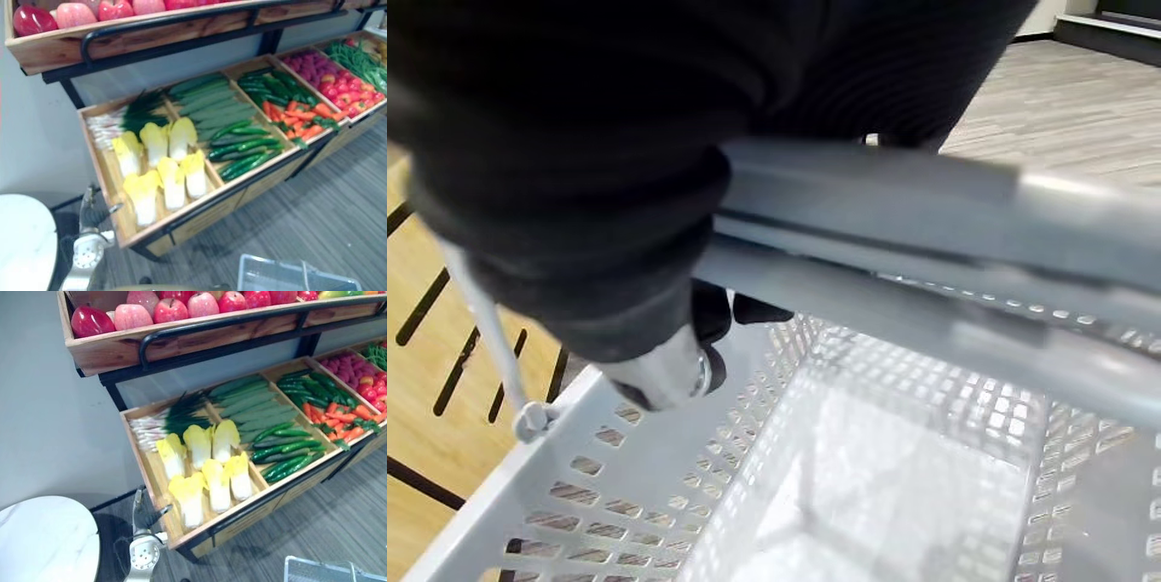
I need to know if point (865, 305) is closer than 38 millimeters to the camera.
No
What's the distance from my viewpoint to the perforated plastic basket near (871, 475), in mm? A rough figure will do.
290
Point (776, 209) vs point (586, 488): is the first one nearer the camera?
Yes
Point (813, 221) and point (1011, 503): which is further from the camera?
point (1011, 503)
